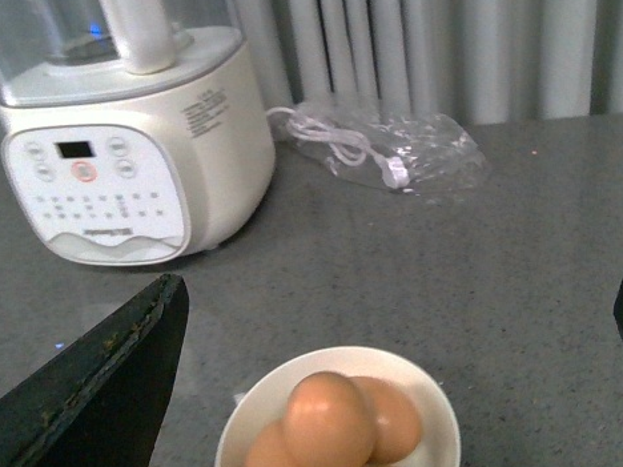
Is the straight-line distance from the robot's fingertips to the egg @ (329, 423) more than 300 mm?
=> No.
As seen in the picture, which way should the gripper move horizontally to make room between itself and the white bowl @ (435, 459)?
=> Left.
Say the robot moves its gripper 50 mm forward in the direction it's pointing. Would the fingertips end up short of where they'd be level with the white bowl @ (435, 459)?
=> Yes.
